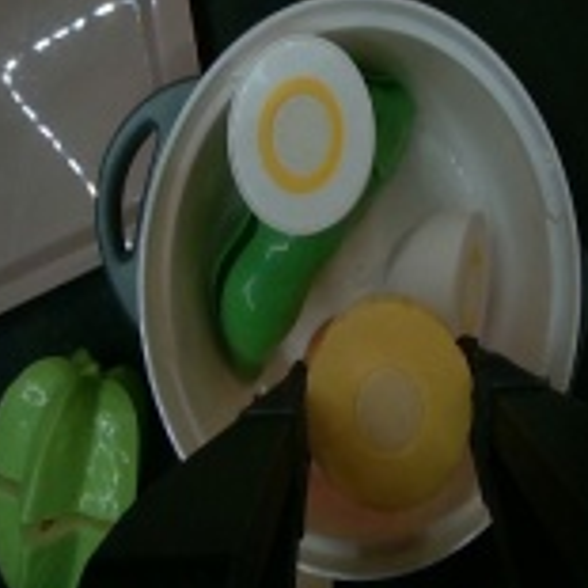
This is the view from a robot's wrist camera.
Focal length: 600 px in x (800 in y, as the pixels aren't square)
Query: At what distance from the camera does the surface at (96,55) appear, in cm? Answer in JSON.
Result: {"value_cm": 22.8}
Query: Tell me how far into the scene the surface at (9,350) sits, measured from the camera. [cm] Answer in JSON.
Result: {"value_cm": 24.0}
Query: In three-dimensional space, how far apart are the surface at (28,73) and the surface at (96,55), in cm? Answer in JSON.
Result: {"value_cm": 2.6}
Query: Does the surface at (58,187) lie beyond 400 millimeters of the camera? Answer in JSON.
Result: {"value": false}
